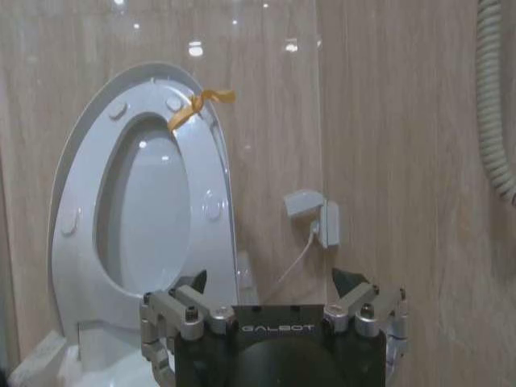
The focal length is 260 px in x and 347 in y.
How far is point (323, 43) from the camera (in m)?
0.86
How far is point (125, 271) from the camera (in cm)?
55.5
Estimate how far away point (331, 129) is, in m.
0.83
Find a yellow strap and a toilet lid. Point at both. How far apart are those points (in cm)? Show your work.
Yellow strap: pixel (222, 96), depth ≈ 58.3 cm
Toilet lid: pixel (142, 217), depth ≈ 59.0 cm
Gap in the image plane ≈ 27.7 cm
Depth gap = 59.0 − 58.3 = 0.7 cm
Distance = √(gap in the image plane² + depth gap²) = √(27.7² + 0.7²) = 27.7 cm
